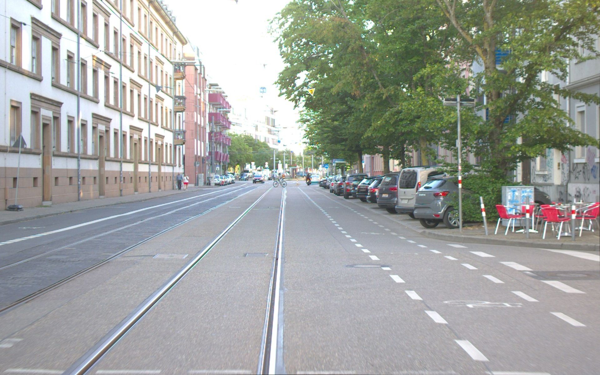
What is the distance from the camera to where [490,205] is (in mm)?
25597

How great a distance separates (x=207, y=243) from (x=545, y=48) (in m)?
9.05

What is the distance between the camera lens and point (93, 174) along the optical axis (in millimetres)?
57081

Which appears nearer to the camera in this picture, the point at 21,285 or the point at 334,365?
the point at 334,365

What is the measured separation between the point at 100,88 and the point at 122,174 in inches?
369

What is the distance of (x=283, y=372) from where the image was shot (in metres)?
8.18

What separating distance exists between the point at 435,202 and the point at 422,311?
18.8m

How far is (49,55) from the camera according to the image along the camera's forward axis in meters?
47.0

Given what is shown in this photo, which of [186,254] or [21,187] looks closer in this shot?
[186,254]

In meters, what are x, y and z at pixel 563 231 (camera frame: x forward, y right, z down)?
(25.81, 6.40, 1.14)

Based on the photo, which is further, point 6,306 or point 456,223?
point 456,223

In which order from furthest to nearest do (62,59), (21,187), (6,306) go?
(62,59)
(21,187)
(6,306)

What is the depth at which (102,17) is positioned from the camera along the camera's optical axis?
195 ft

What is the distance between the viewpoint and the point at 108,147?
61.3m

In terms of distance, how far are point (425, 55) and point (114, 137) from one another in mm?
26420

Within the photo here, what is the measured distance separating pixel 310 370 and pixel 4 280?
8443 millimetres

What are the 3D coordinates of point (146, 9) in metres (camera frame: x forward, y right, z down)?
(77.03, -10.93, -12.43)

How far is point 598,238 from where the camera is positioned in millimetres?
23593

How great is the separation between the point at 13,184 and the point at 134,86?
3199 cm

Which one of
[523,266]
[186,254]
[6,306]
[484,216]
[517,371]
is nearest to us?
[517,371]

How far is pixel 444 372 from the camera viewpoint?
26.9ft

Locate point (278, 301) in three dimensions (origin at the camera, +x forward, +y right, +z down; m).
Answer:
(12.90, -0.24, 1.41)

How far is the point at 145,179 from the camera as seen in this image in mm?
77501
